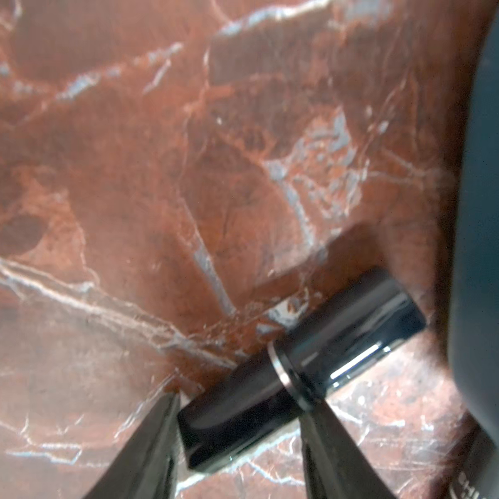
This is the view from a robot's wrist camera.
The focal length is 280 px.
### Please, the length of the black lipstick located at (371,316)?
It measures roughly 7.9 cm.

### Find the distance between the black lipstick located at (371,316) and the marble located at (124,177).
Somewhere around 7.5 cm.

### For this image, determine the depth of the marble located at (124,177).
About 7.2 cm from the camera.

